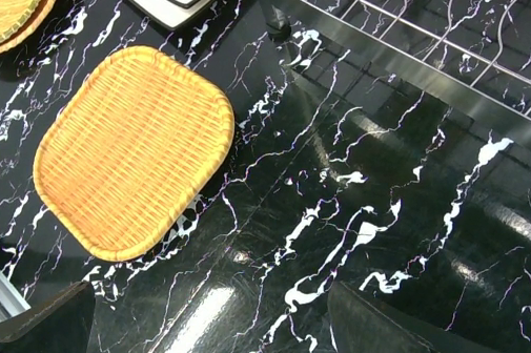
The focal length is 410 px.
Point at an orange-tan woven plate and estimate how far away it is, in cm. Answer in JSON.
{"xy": [142, 136], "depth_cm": 42.6}
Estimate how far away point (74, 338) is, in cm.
12.7
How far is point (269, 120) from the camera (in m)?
0.384
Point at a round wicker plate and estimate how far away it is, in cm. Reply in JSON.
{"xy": [18, 38], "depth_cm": 51.7}
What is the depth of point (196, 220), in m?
0.388
